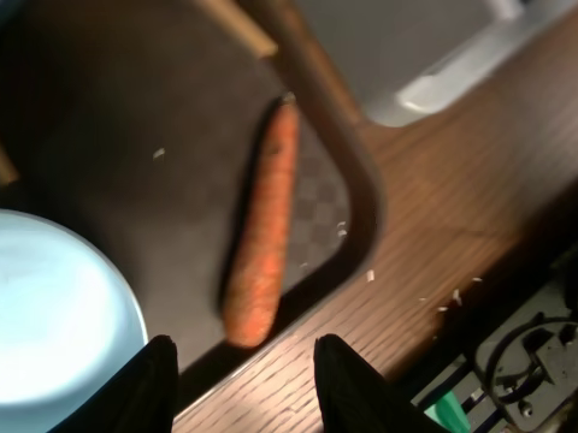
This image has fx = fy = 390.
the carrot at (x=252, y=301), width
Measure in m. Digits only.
0.021
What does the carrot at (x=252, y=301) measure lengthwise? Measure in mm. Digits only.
128
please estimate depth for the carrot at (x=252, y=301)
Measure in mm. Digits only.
190
